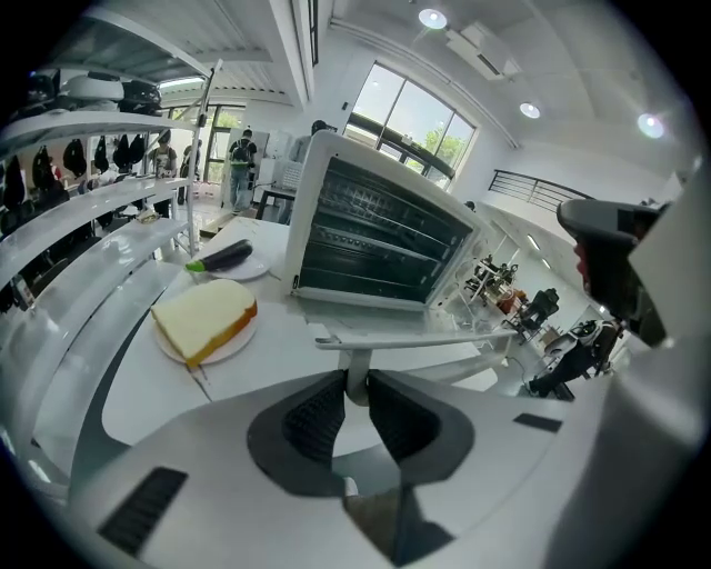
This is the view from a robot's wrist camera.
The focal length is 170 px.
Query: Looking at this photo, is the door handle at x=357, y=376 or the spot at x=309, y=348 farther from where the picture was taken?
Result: Probably the spot at x=309, y=348.
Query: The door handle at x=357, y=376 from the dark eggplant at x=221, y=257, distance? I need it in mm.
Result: ~333 millimeters
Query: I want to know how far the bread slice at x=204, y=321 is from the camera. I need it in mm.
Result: Depth: 166 millimeters.
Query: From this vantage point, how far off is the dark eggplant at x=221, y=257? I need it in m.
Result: Maybe 0.274 meters.
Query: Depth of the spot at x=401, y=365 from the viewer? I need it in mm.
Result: 259 millimeters.
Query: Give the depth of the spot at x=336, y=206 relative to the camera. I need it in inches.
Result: About 9.4 inches.
